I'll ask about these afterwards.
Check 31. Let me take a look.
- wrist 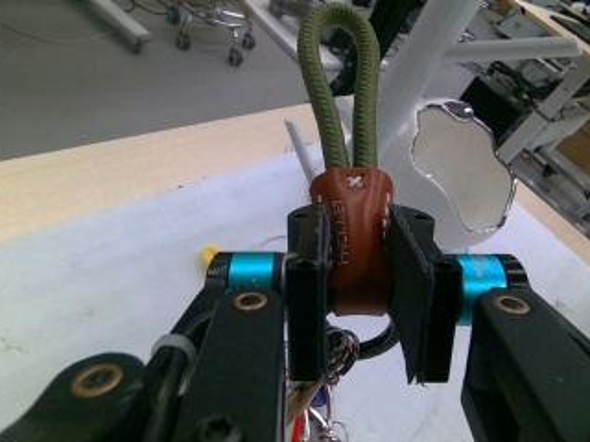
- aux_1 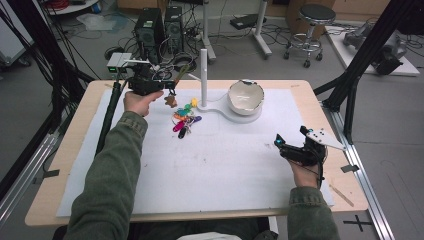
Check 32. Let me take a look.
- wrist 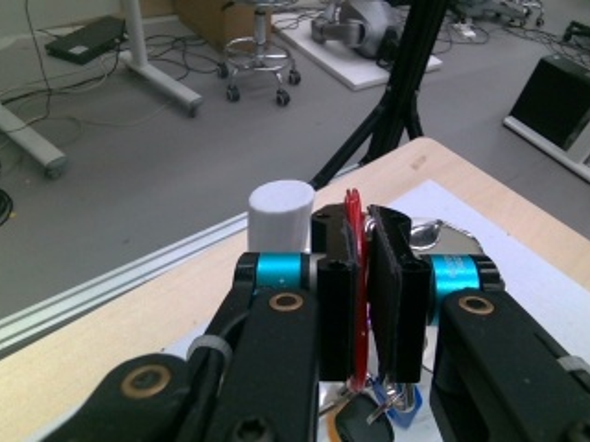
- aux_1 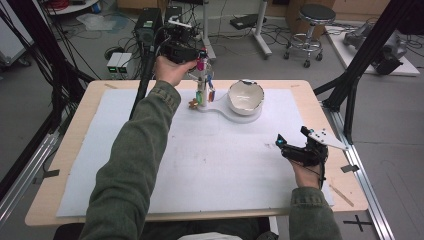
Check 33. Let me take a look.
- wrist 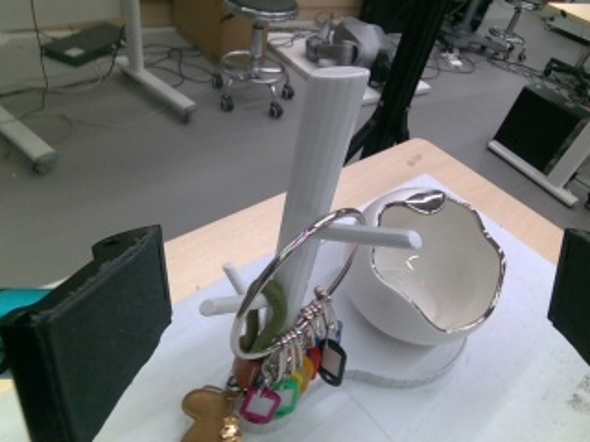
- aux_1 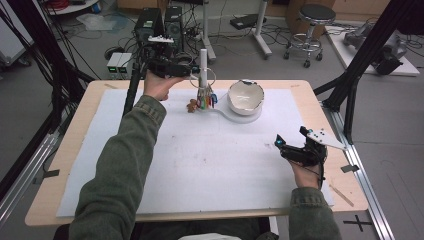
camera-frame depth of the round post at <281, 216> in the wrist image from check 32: 0.115 m.
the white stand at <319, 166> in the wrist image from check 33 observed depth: 0.150 m.
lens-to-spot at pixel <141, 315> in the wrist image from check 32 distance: 0.382 m.
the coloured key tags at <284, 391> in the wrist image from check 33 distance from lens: 0.250 m.
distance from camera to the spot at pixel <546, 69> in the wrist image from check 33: 3.070 m.
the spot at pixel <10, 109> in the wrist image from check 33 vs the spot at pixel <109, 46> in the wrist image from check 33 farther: The spot at pixel <109, 46> in the wrist image from check 33.
